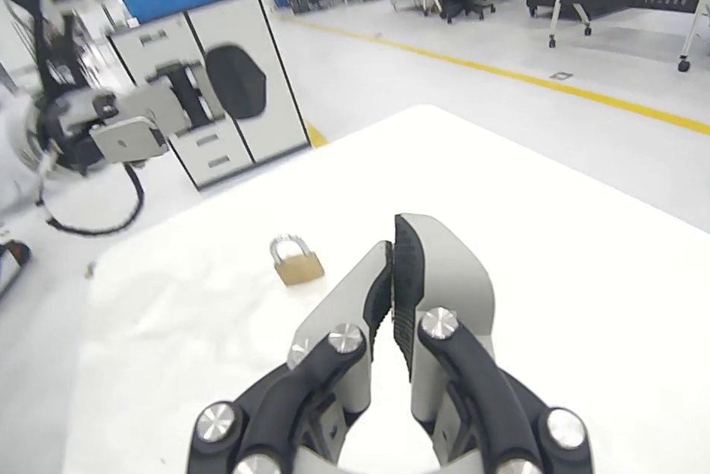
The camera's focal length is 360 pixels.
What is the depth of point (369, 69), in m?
3.417
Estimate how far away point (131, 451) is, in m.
0.283
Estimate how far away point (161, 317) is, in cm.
40.0
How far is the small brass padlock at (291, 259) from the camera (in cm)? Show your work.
Actual span ≈ 4.3 cm
Opposite edges: (275, 268), (310, 251)
Span in the image = sqrt((310 - 275)^2 + (268 - 251)^2) = 39 px
Distance from the camera = focal length * actual span / span in the image = 360 * 4.3 / 39 = 39.7 cm
